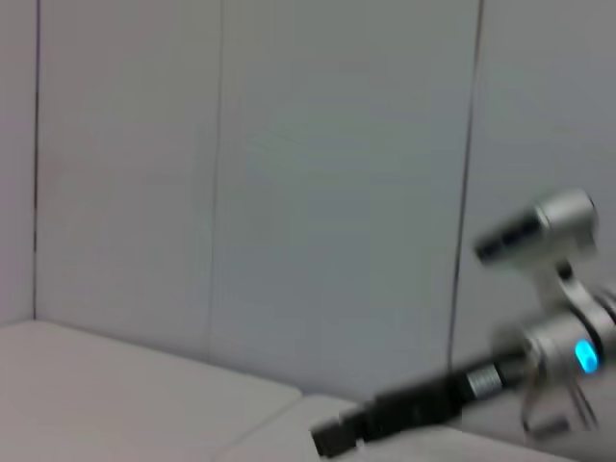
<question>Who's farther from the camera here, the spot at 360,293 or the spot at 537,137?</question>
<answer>spot at 360,293</answer>
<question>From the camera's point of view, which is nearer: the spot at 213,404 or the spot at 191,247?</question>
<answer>spot at 213,404</answer>
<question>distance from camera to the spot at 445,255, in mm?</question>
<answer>743</answer>
